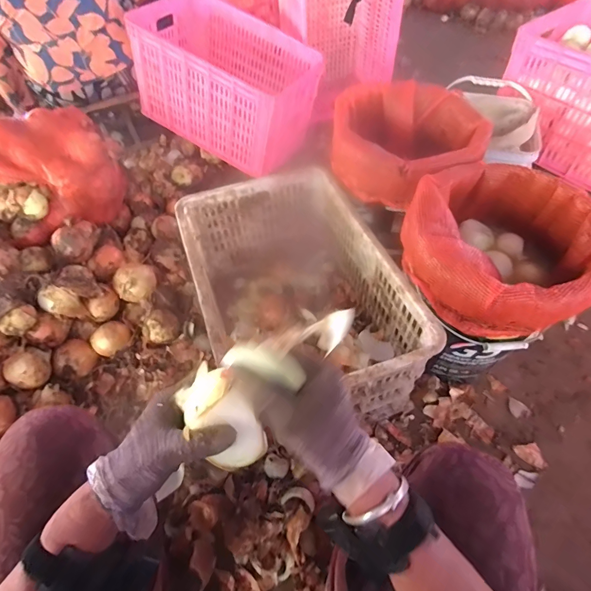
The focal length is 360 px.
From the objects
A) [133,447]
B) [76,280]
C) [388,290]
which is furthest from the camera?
[76,280]

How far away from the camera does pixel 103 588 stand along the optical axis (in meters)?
0.305

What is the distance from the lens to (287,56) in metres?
1.227

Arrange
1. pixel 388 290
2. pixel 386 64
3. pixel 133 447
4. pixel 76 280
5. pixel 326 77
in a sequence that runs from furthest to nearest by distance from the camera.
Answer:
pixel 326 77
pixel 386 64
pixel 76 280
pixel 388 290
pixel 133 447

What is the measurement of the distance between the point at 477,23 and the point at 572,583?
2515 millimetres

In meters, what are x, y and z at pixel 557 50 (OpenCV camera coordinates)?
(0.664, -0.620, 0.915)

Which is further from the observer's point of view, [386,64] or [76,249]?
[386,64]

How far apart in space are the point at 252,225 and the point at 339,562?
727mm

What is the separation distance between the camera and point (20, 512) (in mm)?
337

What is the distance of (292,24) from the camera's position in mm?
1262

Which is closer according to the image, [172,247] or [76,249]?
[76,249]

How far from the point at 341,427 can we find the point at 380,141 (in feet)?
2.705

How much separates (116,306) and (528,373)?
1.001 meters

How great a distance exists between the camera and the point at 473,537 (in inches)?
11.76

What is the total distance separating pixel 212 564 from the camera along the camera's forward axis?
2.117 ft

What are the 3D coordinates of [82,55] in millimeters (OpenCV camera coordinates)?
(-649, -729, 1098)

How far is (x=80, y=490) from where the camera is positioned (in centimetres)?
30.8

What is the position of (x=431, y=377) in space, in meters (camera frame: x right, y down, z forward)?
(0.306, 0.184, 0.811)

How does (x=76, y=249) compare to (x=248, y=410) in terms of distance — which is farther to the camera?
(x=76, y=249)

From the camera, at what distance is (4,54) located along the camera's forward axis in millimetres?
1084

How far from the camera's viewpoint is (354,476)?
269 mm

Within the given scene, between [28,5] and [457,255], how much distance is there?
1300 mm

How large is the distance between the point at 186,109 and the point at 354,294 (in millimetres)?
799
